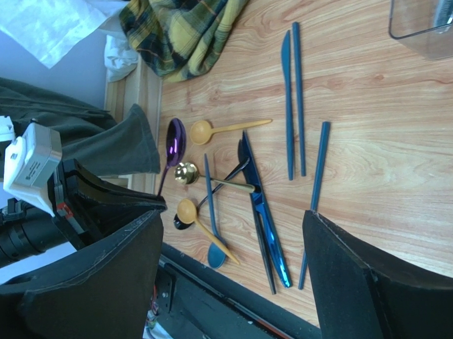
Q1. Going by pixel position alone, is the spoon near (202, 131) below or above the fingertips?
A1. The spoon near (202, 131) appears above the fingertips in the frame.

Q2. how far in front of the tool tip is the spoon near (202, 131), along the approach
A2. Measured along the approach axis, the fingertips are short of the spoon near (202, 131) by 30.9 cm.

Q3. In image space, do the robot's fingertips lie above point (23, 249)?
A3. Yes.

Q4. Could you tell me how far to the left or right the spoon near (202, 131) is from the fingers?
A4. The left/right gap between the gripper fingers and the spoon near (202, 131) measures 4.9 cm to the left.

